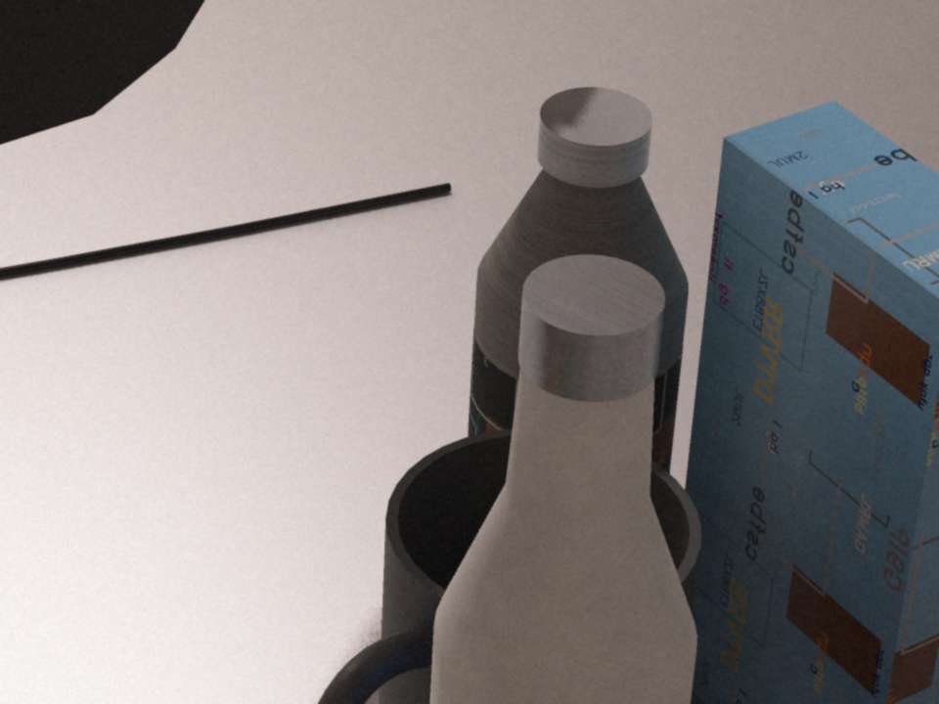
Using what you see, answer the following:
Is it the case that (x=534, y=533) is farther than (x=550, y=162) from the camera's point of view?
No

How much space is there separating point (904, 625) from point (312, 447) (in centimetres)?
24.9

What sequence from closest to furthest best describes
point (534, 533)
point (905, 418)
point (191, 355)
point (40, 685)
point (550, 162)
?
point (534, 533) → point (905, 418) → point (550, 162) → point (40, 685) → point (191, 355)

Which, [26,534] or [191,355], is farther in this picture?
[191,355]

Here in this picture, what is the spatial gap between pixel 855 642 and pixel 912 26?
1.517ft

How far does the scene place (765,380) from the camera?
31.68 inches

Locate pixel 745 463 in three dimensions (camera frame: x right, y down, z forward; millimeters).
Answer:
(75, 30, 825)

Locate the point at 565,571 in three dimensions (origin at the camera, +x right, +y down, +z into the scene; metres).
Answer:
(0.021, 0.048, 0.660)

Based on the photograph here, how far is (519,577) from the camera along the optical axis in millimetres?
664

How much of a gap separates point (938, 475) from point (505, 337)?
130 millimetres

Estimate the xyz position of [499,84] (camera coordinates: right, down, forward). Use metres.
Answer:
(0.011, -0.102, 1.162)

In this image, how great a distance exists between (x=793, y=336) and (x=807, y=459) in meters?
0.034

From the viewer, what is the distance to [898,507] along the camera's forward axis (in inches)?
30.36

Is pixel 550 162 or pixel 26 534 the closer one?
pixel 550 162

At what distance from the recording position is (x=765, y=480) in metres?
0.819

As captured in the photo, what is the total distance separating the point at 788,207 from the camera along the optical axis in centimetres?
77.3

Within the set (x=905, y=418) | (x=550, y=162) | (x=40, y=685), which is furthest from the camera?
(x=40, y=685)

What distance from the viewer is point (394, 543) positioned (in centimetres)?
76.2

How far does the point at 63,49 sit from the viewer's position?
0.654 m

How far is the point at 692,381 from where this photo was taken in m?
1.010

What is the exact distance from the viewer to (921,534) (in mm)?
770

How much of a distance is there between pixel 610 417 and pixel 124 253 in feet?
1.450
